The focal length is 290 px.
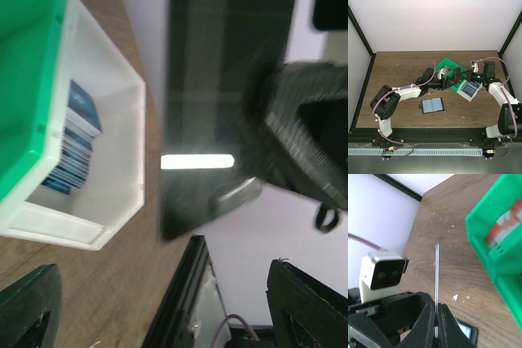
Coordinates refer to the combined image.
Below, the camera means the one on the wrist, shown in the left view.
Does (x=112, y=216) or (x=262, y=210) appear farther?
(x=262, y=210)

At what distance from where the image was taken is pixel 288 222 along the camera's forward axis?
0.601 metres

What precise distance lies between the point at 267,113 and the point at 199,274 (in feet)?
1.825

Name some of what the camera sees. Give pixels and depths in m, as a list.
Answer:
- dark blurred panel (218, 110): 0.091 m
- white bin (123, 145): 0.285 m
- green bin (7, 110): 0.178 m

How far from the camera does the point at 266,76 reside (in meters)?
0.097

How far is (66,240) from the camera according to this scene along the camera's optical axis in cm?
22.7

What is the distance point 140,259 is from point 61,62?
28.8 centimetres

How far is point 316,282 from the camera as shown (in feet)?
0.246

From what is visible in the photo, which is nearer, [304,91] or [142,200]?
[304,91]

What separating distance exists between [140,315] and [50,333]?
1.054 feet

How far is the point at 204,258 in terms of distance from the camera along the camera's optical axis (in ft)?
2.125

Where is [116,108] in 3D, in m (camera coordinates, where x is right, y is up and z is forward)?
(-0.062, 0.069, 0.302)

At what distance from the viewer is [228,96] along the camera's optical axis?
0.091 metres

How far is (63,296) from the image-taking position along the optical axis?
0.259m

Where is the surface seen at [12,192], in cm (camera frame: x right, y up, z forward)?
(-9.6, -1.1, 16.4)

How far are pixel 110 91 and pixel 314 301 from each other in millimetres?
284

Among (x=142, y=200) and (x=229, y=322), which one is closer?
(x=142, y=200)

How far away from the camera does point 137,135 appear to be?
285 mm
